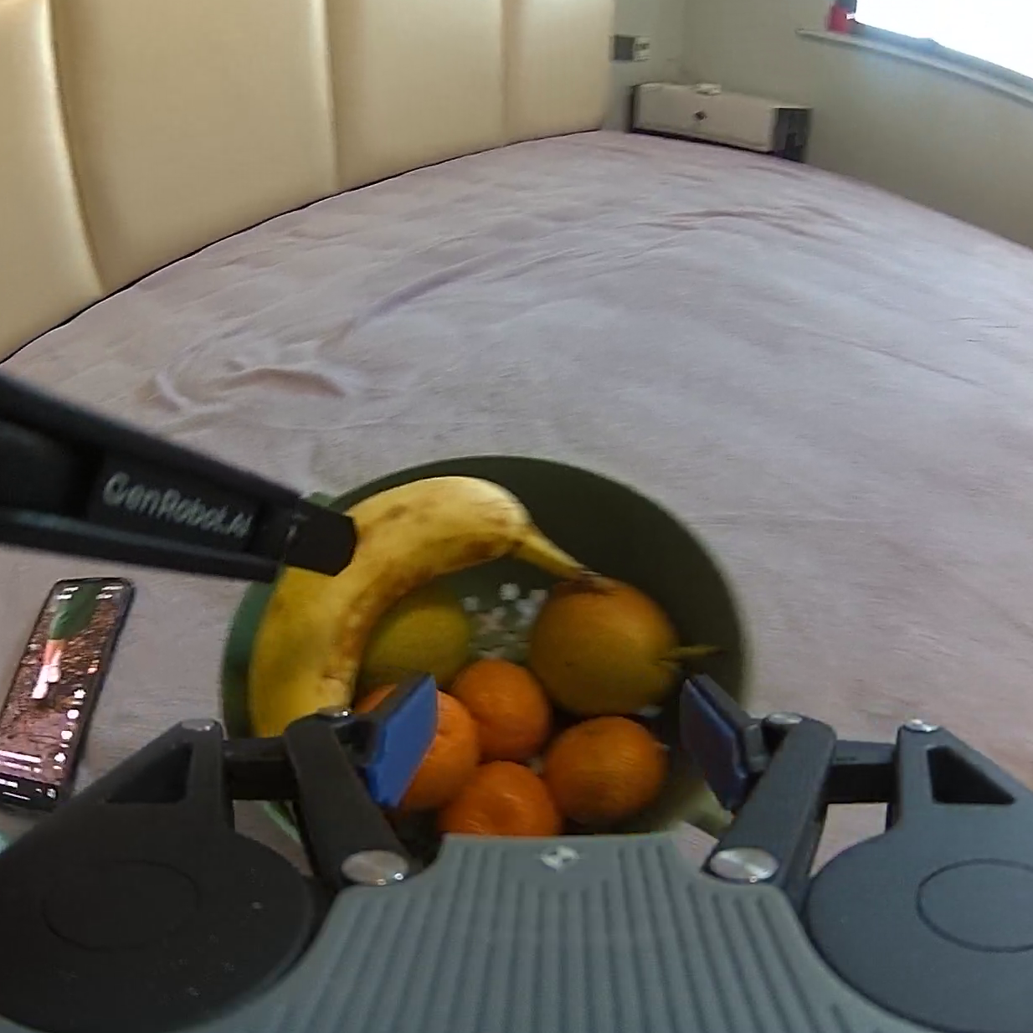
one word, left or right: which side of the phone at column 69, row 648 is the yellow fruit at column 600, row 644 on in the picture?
Right
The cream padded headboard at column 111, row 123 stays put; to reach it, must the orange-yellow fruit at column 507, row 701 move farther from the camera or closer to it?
Farther
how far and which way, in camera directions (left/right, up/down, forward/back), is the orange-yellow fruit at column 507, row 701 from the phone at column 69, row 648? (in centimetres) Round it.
Right: 26 cm; down: 0 cm; back: 4 cm
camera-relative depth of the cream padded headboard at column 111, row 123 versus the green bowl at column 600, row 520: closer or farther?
Farther
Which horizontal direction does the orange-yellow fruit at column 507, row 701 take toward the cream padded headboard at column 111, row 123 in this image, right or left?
Left
